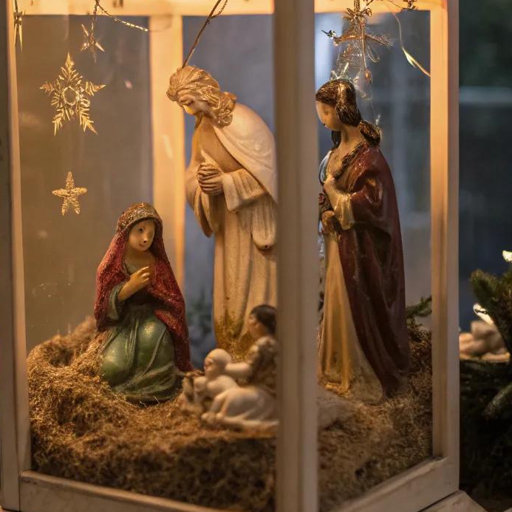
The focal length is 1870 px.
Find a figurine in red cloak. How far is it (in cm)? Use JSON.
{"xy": [359, 256], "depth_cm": 74.4}
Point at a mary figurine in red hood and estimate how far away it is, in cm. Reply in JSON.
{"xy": [140, 310], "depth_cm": 75.9}
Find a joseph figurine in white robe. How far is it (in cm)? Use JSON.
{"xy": [233, 199], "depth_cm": 75.7}
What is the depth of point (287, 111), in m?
0.667
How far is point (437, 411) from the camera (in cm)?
75.6
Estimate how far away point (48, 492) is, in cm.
72.5
